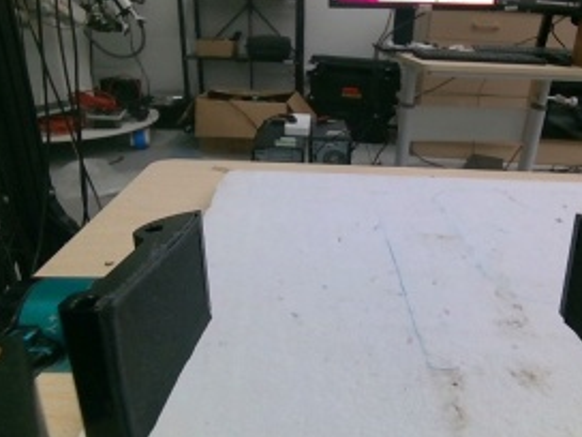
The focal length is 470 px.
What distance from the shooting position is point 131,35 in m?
3.060

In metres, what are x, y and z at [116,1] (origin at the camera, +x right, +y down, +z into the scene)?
(-0.943, -1.188, 2.636)

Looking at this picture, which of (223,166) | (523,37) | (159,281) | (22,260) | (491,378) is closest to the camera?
(159,281)

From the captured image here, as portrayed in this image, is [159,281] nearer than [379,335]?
Yes

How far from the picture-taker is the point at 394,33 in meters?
1.769

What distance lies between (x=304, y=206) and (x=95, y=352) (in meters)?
0.311

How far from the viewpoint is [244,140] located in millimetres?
2639

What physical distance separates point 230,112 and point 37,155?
151.4 cm

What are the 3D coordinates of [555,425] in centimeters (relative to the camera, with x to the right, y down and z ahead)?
(10.4, 8.2, 17.3)

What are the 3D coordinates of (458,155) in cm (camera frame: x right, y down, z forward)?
(99.8, -37.4, 266.1)

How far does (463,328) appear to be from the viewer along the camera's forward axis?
22.9 cm

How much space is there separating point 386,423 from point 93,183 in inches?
88.27

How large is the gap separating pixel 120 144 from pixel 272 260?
2700mm

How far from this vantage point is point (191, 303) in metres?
0.095

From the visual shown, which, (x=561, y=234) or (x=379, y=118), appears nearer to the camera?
(x=561, y=234)

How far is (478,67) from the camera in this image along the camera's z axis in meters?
1.385

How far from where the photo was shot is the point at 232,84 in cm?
323.7

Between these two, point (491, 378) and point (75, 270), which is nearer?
point (491, 378)

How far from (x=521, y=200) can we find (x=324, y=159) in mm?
1387

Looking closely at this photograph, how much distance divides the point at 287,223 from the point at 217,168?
7.18 inches

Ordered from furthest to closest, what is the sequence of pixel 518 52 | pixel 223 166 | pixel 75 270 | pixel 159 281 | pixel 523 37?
pixel 523 37 → pixel 518 52 → pixel 223 166 → pixel 75 270 → pixel 159 281

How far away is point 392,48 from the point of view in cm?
164.9

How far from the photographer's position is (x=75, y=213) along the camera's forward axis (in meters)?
1.852
